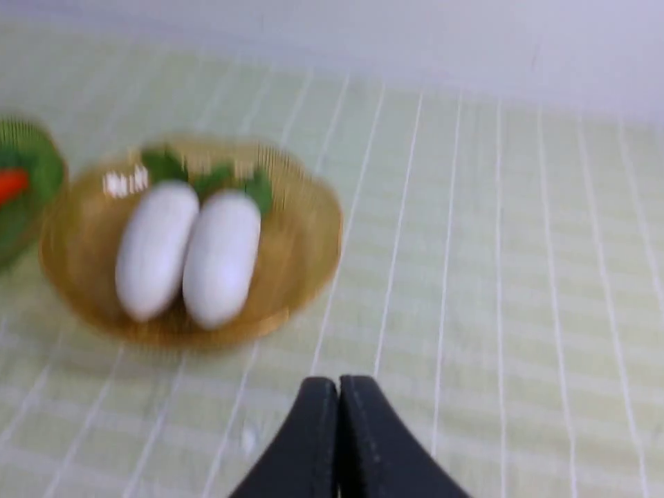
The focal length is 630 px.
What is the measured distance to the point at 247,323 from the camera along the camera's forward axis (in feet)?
1.63

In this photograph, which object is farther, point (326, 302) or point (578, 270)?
point (578, 270)

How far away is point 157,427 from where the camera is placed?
0.44 m

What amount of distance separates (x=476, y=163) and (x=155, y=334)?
41.5 cm

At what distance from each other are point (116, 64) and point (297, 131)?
10.77 inches

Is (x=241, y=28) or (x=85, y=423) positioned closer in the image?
(x=85, y=423)

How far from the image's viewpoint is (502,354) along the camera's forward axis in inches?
20.11

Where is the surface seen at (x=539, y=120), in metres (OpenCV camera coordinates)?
(0.256, -0.158, 0.787)

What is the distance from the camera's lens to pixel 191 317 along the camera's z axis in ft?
1.66

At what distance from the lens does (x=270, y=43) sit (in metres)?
0.83

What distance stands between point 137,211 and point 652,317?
0.45 m

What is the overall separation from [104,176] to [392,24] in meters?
0.41

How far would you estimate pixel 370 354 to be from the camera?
50.1 cm

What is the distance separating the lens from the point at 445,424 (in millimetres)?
457

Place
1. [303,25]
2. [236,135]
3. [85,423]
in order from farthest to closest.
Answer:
[303,25] > [236,135] > [85,423]

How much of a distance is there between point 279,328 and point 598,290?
29.1 cm

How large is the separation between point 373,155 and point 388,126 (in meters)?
0.07

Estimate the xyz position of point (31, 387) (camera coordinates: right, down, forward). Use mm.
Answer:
(-219, 101, 454)

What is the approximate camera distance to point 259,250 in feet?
1.90

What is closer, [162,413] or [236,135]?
[162,413]

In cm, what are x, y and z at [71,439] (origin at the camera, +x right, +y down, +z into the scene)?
(-17.8, 13.1, 42.6)

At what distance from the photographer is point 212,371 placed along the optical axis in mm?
476

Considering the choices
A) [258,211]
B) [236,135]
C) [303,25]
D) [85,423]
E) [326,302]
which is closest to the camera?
[85,423]
